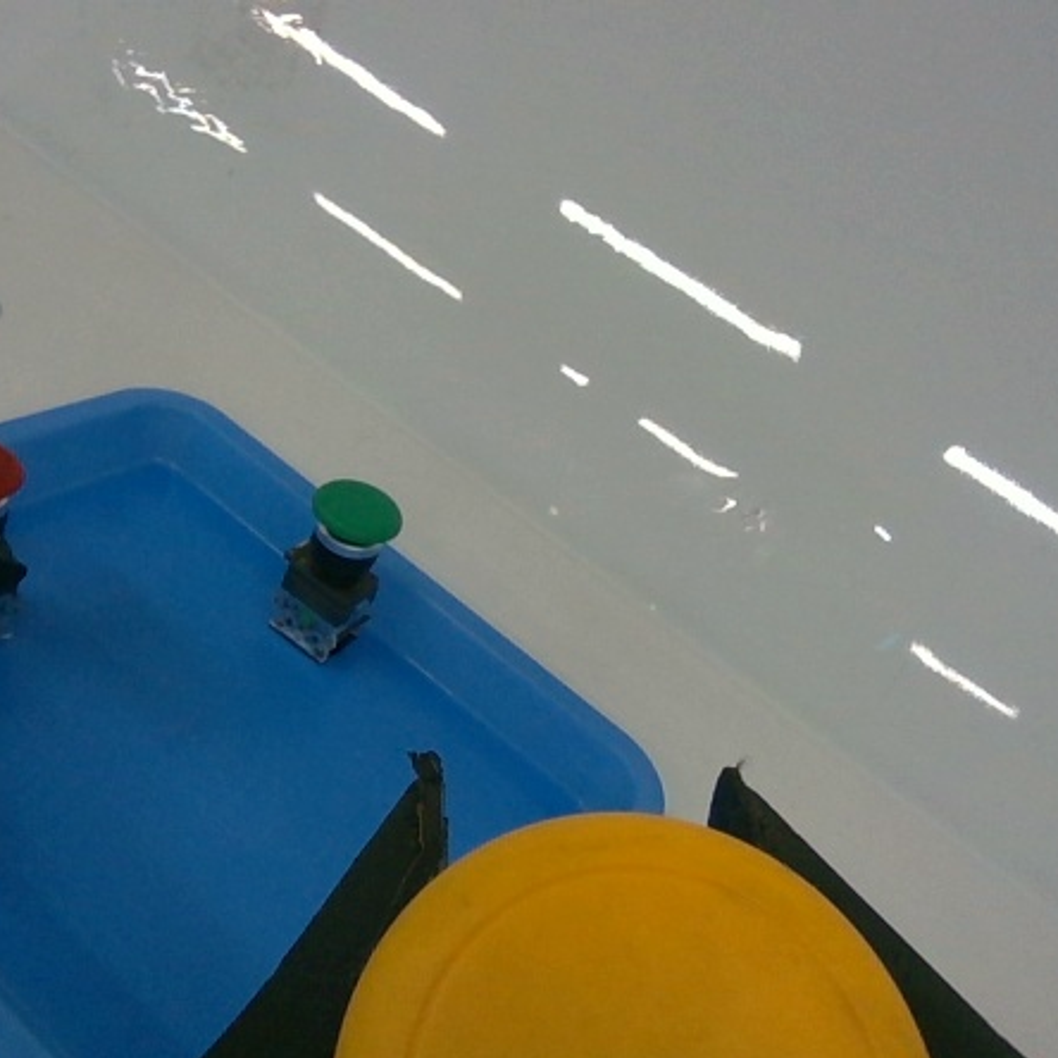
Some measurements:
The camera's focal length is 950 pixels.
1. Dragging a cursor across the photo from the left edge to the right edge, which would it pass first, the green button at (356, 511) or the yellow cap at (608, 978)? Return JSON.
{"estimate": "the green button"}
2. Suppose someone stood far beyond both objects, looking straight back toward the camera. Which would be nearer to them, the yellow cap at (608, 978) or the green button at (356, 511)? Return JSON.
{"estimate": "the green button"}
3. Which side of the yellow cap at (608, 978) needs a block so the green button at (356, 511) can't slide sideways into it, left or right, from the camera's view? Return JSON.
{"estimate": "left"}
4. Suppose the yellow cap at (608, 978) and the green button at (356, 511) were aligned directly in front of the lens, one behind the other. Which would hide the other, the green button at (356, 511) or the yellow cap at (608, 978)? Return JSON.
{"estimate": "the yellow cap"}
